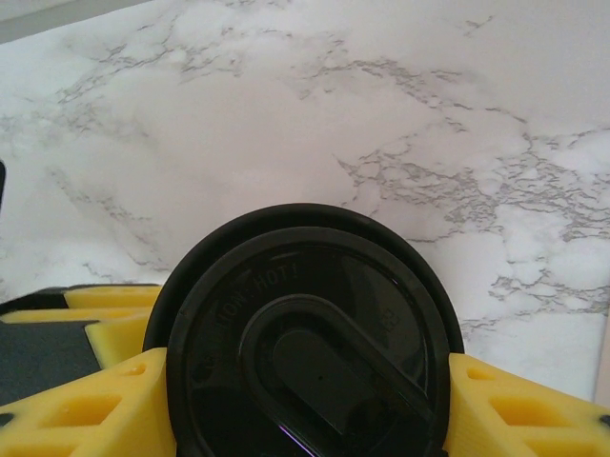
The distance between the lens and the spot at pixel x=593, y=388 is 168 mm.
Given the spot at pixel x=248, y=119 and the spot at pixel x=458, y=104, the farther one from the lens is the spot at pixel x=248, y=119.
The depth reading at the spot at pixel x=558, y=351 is 173 mm.
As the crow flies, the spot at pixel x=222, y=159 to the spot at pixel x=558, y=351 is 208 mm.
